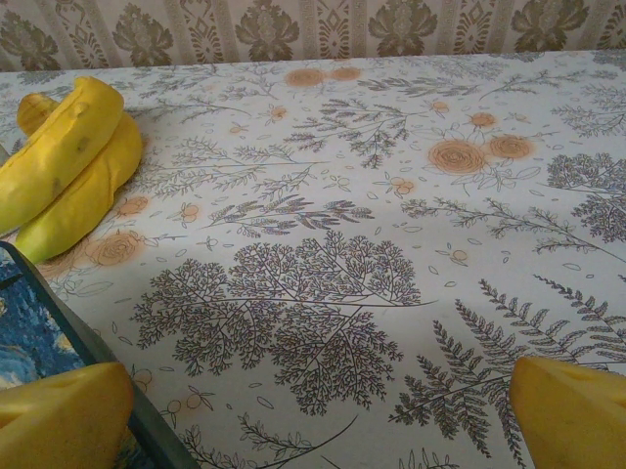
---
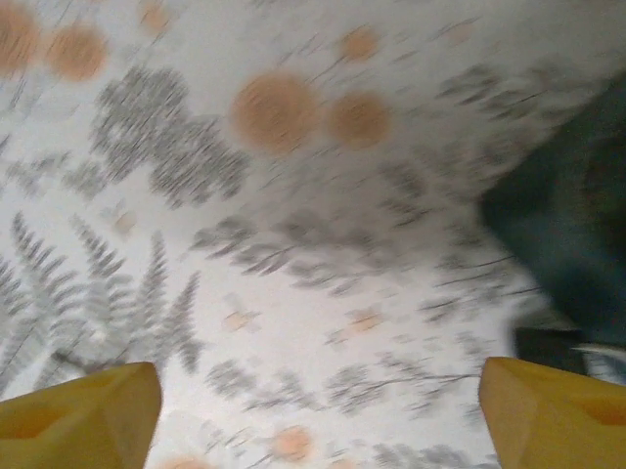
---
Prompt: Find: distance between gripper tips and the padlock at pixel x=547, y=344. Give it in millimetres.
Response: 121 mm

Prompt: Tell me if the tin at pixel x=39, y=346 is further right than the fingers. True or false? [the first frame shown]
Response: false

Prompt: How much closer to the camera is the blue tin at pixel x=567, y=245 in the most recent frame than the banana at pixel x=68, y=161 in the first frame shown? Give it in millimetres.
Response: 104 mm

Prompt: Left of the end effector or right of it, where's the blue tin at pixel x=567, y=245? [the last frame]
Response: right

